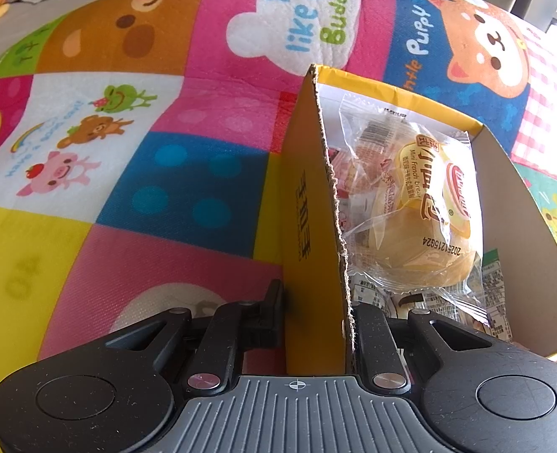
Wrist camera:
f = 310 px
I need to know which of the yellow cardboard box near (x=310, y=205) and the spot at pixel (x=145, y=236) is farther from the camera.
A: the yellow cardboard box near (x=310, y=205) B: the spot at pixel (x=145, y=236)
Answer: B: the spot at pixel (x=145, y=236)
Need depth of the wrapped bun near (x=426, y=214) from the camera.
A: 0.25 m B: 0.12 m
Answer: B: 0.12 m
From this vantage point, how far off is the spot at pixel (x=323, y=48)?
A: 0.13 m B: 0.39 m C: 0.19 m D: 0.27 m
Answer: D: 0.27 m
How far from the camera would you say the spot at pixel (x=550, y=265) is?
A: 0.13 m B: 1.33 m C: 0.62 m D: 0.29 m
Answer: A: 0.13 m
